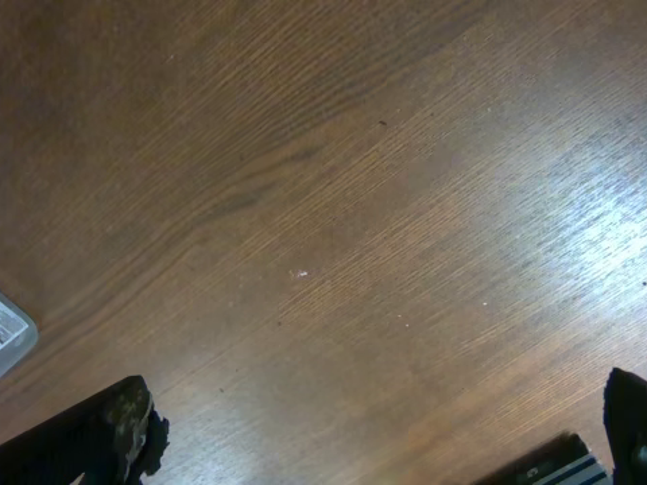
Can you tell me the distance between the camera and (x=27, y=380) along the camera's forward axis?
358mm

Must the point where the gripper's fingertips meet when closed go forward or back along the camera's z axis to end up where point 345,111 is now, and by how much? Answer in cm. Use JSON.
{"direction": "forward", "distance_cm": 17.6}

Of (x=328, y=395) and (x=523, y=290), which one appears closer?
(x=523, y=290)

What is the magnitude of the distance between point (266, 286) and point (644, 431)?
0.27 metres

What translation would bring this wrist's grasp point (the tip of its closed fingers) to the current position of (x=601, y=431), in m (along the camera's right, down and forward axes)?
(0.048, 0.004, -0.011)

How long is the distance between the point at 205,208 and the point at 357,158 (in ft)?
0.35

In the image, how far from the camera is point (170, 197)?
0.30 metres

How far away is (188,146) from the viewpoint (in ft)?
0.93

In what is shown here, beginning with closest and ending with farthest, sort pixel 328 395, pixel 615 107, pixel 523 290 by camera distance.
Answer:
pixel 615 107, pixel 523 290, pixel 328 395

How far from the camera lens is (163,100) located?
275 millimetres

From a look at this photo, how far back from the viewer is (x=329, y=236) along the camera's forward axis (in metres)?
0.30

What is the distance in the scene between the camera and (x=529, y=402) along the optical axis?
34.2 centimetres

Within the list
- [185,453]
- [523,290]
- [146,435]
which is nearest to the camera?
[146,435]

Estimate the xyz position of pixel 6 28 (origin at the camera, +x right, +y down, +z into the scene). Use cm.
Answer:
(-18.2, -12.3, 26.6)

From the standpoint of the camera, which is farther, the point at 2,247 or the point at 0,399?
the point at 0,399

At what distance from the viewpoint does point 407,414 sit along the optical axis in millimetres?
352

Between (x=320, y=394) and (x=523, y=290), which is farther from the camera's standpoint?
(x=320, y=394)

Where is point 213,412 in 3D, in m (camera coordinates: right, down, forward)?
(-0.088, 0.137, 0.361)

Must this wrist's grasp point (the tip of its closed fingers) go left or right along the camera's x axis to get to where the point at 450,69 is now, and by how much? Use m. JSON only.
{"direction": "right", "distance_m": 0.069}

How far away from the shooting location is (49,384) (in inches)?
14.09

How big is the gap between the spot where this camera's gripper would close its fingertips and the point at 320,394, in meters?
0.27

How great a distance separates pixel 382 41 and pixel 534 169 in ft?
0.42

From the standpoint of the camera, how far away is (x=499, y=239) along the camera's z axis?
29.4 cm

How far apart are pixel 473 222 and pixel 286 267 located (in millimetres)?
133

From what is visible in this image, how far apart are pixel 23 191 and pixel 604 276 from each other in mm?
403

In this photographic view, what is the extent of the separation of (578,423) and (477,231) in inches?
7.87

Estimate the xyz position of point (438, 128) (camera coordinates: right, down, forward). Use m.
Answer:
(0.073, -0.072, 0.271)
